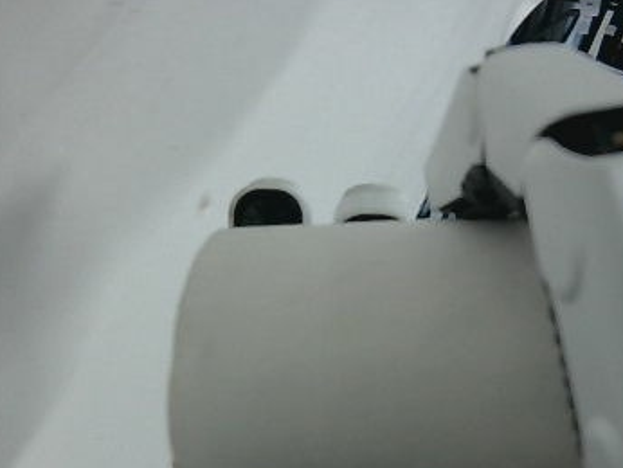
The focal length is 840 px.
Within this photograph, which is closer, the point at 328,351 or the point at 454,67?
the point at 328,351

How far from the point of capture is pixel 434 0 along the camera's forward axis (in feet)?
1.461

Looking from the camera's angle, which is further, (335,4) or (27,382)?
(335,4)

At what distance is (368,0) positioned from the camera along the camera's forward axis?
354 millimetres

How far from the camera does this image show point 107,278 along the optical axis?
0.807 ft

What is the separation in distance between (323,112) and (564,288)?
284mm

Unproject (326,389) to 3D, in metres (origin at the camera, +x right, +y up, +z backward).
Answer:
(0.002, -0.019, -0.103)

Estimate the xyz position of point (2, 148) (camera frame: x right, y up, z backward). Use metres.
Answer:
(-0.066, 0.018, -0.188)

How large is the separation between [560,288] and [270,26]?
21.8 centimetres

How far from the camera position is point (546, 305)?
3.93 inches

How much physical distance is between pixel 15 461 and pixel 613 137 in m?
0.206

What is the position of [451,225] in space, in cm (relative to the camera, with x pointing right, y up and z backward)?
(1.9, 0.1, -11.4)

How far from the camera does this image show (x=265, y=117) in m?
0.306

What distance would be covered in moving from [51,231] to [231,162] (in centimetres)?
8.9

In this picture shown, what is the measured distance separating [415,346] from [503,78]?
0.112ft

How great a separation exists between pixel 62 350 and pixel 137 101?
0.072 meters

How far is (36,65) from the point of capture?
188 millimetres

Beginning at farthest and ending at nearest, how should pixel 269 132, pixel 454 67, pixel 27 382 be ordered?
pixel 454 67 → pixel 269 132 → pixel 27 382

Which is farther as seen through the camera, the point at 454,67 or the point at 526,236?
the point at 454,67

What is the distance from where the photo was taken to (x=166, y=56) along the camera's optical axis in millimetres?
233

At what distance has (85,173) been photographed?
0.218 metres

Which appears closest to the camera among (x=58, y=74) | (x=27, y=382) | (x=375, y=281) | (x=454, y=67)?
(x=375, y=281)

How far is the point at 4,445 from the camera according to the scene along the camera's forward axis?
0.231 meters
